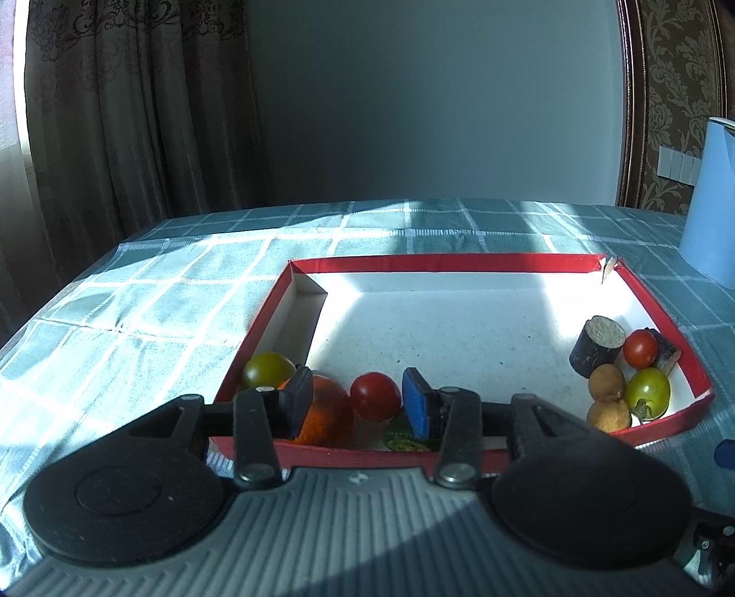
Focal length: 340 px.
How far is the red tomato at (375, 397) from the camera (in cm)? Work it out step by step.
Actual span ≈ 2.7 cm
Endpoints: (367, 372), (383, 420)
Apparent span = √((383 − 367)² + (420 − 372)²) = 51 px
Depth = focal length × actual span ÷ apparent span = 340 × 2.7 ÷ 51 = 18.0 cm
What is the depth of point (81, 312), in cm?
31.5
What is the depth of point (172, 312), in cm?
30.3
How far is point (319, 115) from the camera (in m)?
1.058
